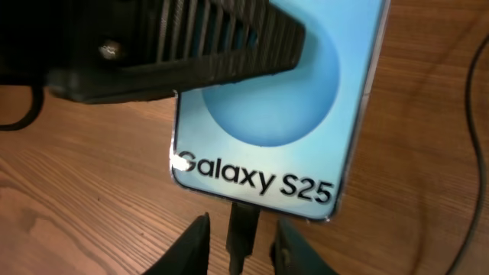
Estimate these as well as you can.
the phone relative offset (hand frame): Right by 0.4 inches, then up by 1.3 inches, then forward by 0.6 inches.
